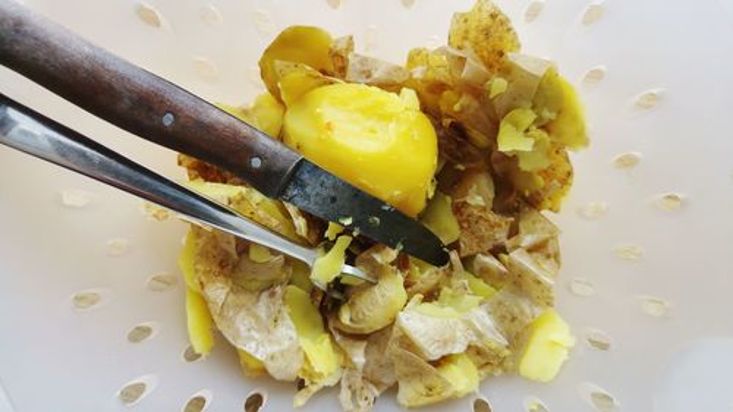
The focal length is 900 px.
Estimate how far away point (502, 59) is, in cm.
33.6
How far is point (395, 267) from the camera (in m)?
0.339
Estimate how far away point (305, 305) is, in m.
0.346
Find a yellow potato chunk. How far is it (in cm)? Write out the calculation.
Pixel: (367, 141)
Edges: (295, 103), (431, 175)
Span in the image = sqrt((431 - 295)**2 + (175 - 103)**2) = 154 px
Real span ~ 5.6 cm
Depth = focal length * real span / span in the image = 900 * 5.6 / 154 = 32.7 cm
